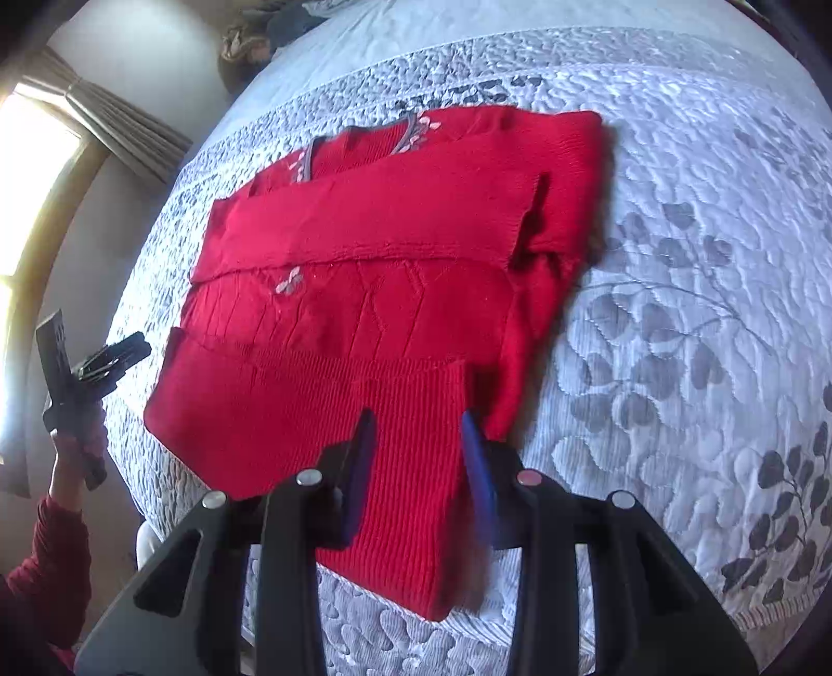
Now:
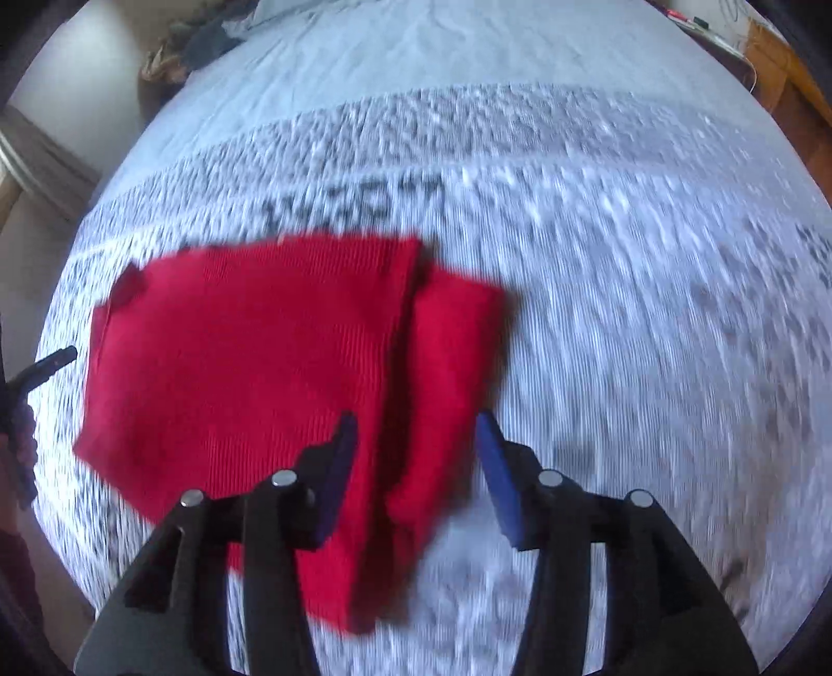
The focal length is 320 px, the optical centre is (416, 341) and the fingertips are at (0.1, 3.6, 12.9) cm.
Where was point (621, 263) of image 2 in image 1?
[680, 115]
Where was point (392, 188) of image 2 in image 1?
[506, 84]
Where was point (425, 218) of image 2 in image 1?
[535, 96]
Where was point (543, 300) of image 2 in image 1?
[631, 130]
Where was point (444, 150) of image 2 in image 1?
[540, 63]
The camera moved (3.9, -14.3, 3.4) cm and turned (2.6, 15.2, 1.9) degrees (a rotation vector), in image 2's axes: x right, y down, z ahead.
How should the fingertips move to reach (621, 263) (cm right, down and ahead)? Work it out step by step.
Same point in image 1: (680, 115)
Lens distortion: too large to triangulate
Depth ≈ 17.7 cm
Right of the camera ≈ 13.6 cm
Down from the camera ≈ -5.2 cm
Offset = (right, down, depth) − fingertips = (13.6, -5.2, 17.7) − (0.1, 3.6, 12.9) = (13.5, -8.8, 4.8) cm
Would closing now pinch that exact spot? no
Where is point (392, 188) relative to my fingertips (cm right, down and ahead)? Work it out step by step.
Same point in image 1: (506, 84)
Lens distortion: too large to triangulate
Depth ≈ 25.1 cm
Right of the camera ≈ -2.1 cm
Down from the camera ≈ -13.1 cm
Offset = (right, down, depth) − fingertips = (-2.1, -13.1, 25.1) − (0.1, 3.6, 12.9) = (-2.2, -16.7, 12.2) cm
Would closing now pinch that exact spot? no
